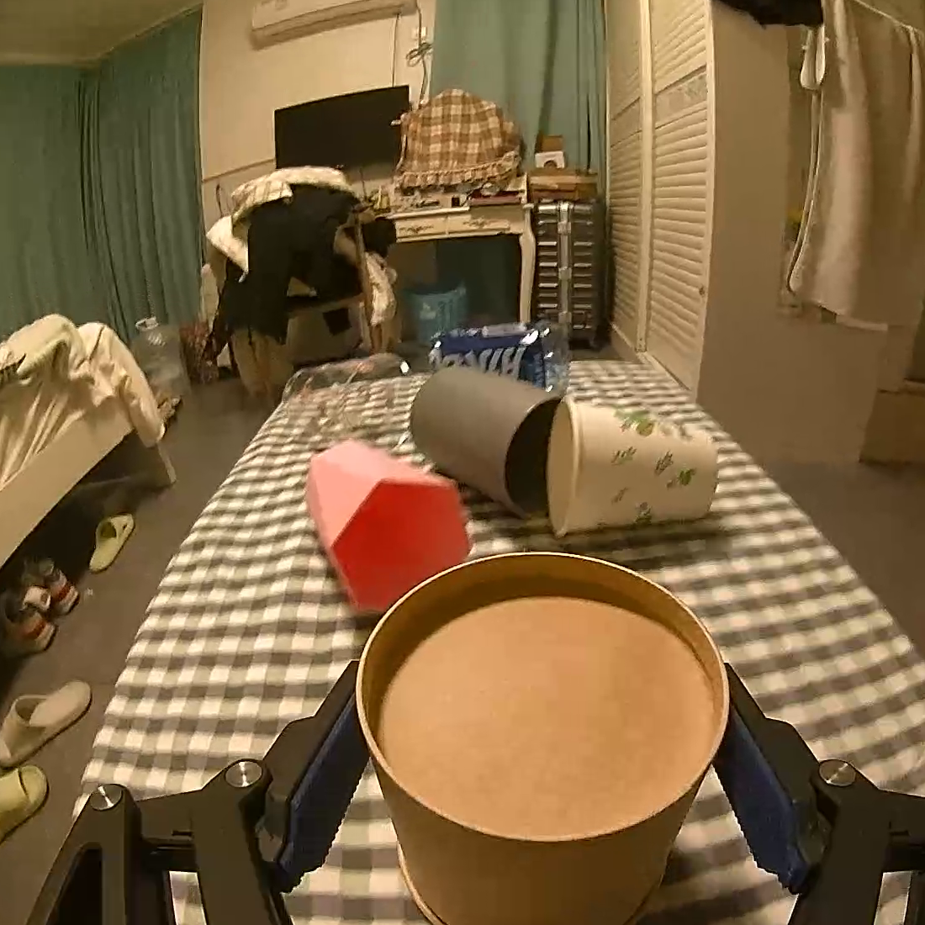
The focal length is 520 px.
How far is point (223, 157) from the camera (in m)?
1.93
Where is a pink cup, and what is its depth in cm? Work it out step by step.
Position in the image: (391, 526)
Endpoints: (322, 546), (449, 480)
Size in pixels = √((449 − 322)² + (546 − 480)²) = 143 px
Actual size ≈ 6.1 cm
Depth = focal length × actual size / size in pixels = 520 × 6.1 / 143 = 22.2 cm
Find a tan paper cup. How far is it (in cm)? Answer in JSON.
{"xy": [621, 466], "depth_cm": 24.8}
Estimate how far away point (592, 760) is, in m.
0.09
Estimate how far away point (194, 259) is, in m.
2.29
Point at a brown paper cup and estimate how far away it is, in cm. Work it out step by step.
Position in the image: (480, 424)
Endpoints: (471, 486), (500, 376)
Size in pixels = √((500 − 471)² + (486 − 376)²) = 114 px
Actual size ≈ 6.6 cm
Depth = focal length × actual size / size in pixels = 520 × 6.6 / 114 = 30.1 cm
